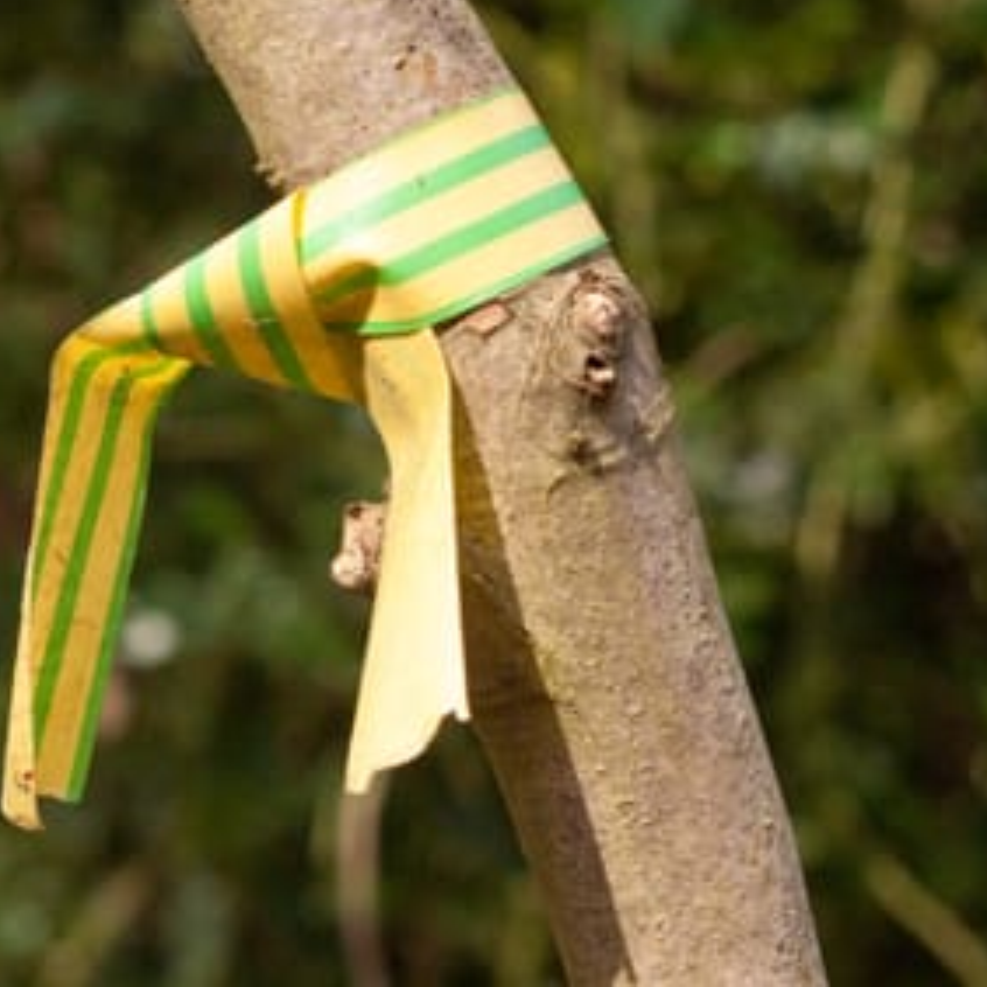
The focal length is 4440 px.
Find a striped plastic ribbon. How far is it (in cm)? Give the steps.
Location: (299, 337)
Endpoints: (5, 813), (523, 99)
Apparent size = sqrt((523 - 5)^2 + (813 - 99)^2) = 882 px
Physical size ≈ 13.5 cm
Depth = focal length * physical size / apparent size = 4440 * 13.5 / 882 = 68.0 cm
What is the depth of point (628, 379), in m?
0.663
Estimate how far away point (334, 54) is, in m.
0.662
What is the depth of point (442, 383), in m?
0.666
